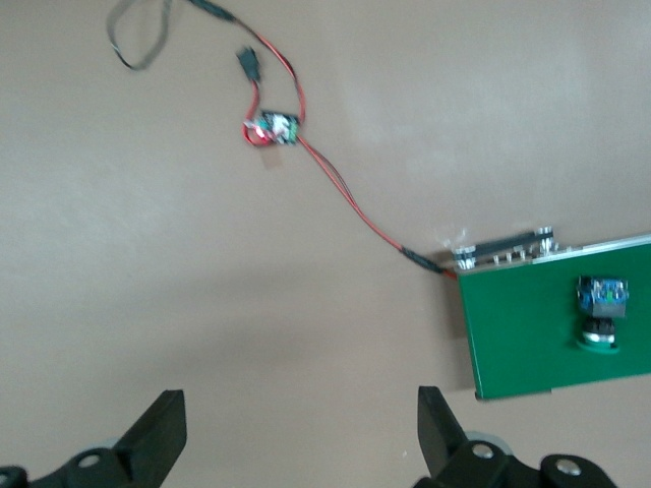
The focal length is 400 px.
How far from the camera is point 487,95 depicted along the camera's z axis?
47.0cm

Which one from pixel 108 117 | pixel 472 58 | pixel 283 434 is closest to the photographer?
pixel 472 58

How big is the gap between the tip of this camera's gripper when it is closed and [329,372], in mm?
380

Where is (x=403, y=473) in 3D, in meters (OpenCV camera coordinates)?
(0.103, 0.310, 0.540)

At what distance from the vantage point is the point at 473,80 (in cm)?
46.9

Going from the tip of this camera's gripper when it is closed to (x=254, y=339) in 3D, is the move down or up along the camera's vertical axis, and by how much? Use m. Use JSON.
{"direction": "down", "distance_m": 0.060}

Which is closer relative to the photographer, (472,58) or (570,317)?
(570,317)

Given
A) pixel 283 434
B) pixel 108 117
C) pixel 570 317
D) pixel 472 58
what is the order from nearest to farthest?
pixel 570 317 → pixel 472 58 → pixel 108 117 → pixel 283 434

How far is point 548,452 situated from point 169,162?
2.072 ft

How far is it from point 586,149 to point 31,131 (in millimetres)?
703

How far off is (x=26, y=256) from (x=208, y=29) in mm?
391

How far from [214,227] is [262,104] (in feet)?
0.552

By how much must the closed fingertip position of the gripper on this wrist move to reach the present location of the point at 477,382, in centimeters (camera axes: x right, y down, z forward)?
(18.1, 9.2, 28.5)

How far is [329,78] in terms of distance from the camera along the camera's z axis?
480 mm

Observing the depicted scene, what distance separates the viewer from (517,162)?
0.477 metres

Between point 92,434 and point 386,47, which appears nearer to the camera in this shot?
point 386,47

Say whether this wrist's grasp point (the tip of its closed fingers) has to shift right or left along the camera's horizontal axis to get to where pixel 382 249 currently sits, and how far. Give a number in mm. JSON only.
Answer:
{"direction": "right", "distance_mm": 79}

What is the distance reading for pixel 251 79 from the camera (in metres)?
0.478

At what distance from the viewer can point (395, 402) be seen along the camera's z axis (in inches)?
20.80

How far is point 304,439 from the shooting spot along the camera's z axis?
1.784ft

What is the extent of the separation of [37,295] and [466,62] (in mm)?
643

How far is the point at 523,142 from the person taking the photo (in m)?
0.474

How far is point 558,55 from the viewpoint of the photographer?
0.459m

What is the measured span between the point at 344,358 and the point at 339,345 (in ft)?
0.064

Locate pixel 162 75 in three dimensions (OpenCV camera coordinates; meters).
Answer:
(-0.210, -0.218, 0.493)

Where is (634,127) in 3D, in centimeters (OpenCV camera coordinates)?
(36.1, -14.3, 46.2)

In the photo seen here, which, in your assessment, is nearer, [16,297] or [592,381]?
[592,381]
